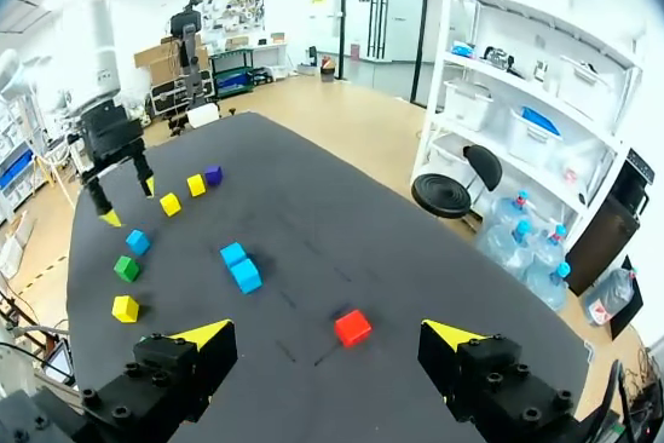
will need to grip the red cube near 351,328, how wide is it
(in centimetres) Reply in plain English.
The span of the red cube near 351,328 from edge to edge is 3.6 cm.
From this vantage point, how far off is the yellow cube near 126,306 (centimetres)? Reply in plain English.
The yellow cube near 126,306 is at a depth of 26.1 cm.
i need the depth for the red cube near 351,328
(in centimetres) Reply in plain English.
The distance from the camera to the red cube near 351,328 is 27.6 cm.
